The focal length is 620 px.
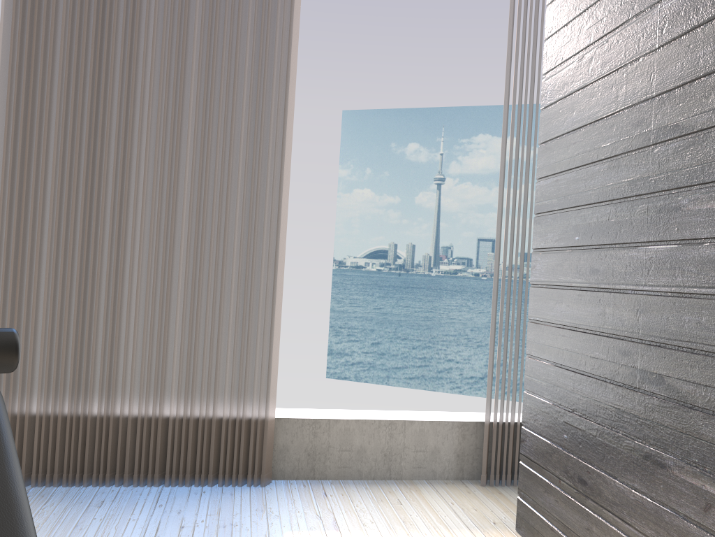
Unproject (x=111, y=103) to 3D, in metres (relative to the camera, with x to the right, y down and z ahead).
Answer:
(-0.96, -0.64, 2.41)

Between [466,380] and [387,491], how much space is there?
2966 cm

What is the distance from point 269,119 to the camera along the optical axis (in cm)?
255

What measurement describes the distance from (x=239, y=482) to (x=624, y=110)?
1946mm

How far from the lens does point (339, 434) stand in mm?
2655

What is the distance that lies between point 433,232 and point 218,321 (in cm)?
3003

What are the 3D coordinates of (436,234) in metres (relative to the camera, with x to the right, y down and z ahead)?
(4.10, -1.75, 32.07)

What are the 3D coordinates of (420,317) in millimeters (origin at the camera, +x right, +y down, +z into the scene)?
(3286, 2560, 32201)

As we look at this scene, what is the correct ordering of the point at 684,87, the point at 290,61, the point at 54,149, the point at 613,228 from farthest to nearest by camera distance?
the point at 290,61, the point at 54,149, the point at 613,228, the point at 684,87

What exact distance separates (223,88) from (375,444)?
5.31 ft

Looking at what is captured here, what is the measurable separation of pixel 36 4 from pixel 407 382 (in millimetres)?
31027

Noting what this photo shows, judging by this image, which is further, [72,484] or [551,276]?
[72,484]

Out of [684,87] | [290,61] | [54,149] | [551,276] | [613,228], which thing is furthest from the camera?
[290,61]

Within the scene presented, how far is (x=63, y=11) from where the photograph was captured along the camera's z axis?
7.80 feet

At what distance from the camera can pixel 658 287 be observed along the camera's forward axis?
1.54 m

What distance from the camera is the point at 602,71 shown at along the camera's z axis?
1.86 meters

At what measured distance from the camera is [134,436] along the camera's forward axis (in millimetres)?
2447

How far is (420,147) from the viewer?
32.5m

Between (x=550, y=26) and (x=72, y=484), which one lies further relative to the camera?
(x=72, y=484)

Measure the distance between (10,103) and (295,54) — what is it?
111 centimetres

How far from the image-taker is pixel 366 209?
33377 mm

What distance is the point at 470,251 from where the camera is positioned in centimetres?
3143

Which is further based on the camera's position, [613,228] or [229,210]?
[229,210]
